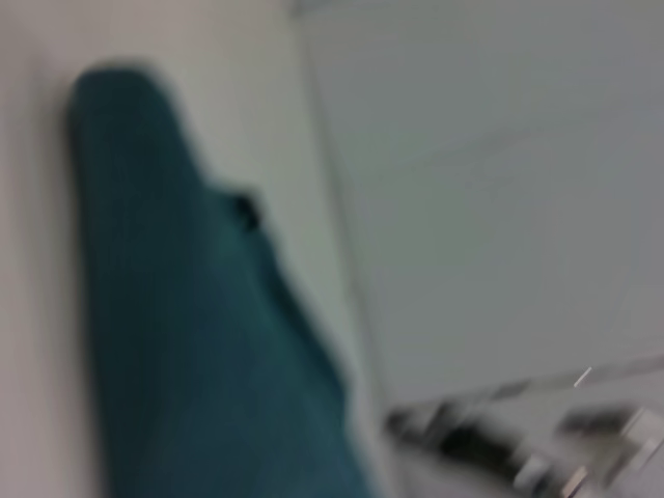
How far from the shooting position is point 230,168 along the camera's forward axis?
55.2cm

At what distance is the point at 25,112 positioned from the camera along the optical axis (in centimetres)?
30.5

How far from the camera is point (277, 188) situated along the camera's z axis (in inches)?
26.62

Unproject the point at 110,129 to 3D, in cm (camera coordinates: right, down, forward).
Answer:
(-10.6, -6.1, 31.4)

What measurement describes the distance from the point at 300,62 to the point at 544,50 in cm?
36.9

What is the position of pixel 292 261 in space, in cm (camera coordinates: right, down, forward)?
(-3.4, 0.9, 64.8)

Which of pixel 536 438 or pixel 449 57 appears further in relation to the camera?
pixel 449 57

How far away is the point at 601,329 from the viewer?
0.805 meters

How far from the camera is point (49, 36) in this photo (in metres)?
0.344

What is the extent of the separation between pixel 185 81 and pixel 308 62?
59.4 centimetres

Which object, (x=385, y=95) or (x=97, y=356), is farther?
(x=385, y=95)

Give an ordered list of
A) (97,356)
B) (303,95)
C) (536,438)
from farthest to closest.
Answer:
(303,95) > (536,438) > (97,356)

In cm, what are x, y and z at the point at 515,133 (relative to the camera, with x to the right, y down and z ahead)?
(27.6, -17.4, 92.3)

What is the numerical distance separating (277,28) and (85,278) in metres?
0.697

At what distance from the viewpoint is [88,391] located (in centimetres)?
28.7

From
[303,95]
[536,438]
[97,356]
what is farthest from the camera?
[303,95]

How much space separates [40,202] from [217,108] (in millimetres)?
297

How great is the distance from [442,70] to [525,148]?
19.3 centimetres

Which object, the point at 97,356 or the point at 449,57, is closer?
the point at 97,356

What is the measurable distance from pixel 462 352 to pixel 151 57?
57.3cm

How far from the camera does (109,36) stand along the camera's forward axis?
41.2 cm

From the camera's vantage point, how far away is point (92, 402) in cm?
28.7

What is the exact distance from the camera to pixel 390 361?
2.918ft
